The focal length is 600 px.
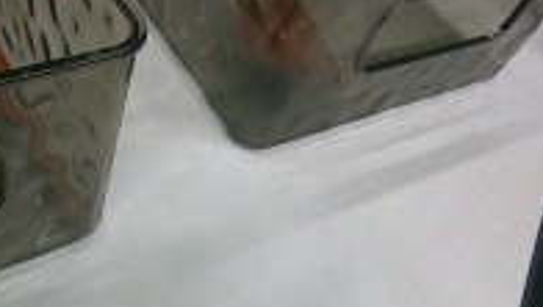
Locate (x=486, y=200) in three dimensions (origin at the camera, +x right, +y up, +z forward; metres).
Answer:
(0.082, -0.019, 0.248)

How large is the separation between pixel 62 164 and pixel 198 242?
0.06 meters

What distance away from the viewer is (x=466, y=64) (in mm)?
271

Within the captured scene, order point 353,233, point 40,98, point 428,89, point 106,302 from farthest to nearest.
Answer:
point 428,89
point 353,233
point 106,302
point 40,98

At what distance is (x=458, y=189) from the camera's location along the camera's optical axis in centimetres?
24.7

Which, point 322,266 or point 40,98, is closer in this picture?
point 40,98

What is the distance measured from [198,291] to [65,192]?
0.177 ft

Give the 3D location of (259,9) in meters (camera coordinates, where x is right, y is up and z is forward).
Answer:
(-0.005, 0.044, 0.192)

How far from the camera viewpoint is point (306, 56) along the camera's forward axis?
0.638 feet

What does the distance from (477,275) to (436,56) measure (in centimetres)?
8.4

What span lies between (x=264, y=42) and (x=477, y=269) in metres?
0.11

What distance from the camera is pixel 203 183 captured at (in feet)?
0.68

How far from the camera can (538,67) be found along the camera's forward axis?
0.32 metres

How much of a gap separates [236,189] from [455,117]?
11.4 cm

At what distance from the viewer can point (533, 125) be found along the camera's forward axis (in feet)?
0.95

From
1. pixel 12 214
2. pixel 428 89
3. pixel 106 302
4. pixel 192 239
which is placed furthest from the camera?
pixel 428 89

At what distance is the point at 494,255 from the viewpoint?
0.755 feet

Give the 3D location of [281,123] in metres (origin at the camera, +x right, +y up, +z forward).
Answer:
(0.003, 0.011, 0.218)

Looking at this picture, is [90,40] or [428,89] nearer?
[90,40]

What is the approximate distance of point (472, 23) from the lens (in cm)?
30.9

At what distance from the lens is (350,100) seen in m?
0.23

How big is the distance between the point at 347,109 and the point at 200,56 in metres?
0.06

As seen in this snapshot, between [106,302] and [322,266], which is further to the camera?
[322,266]
